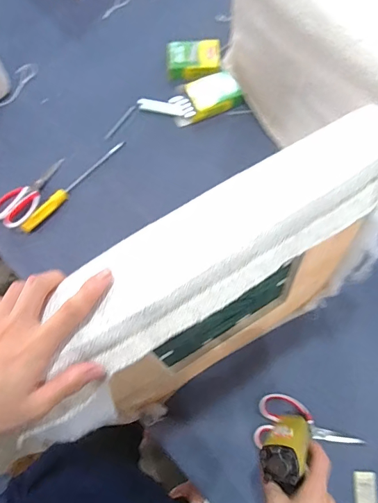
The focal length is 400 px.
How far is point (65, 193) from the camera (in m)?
0.853
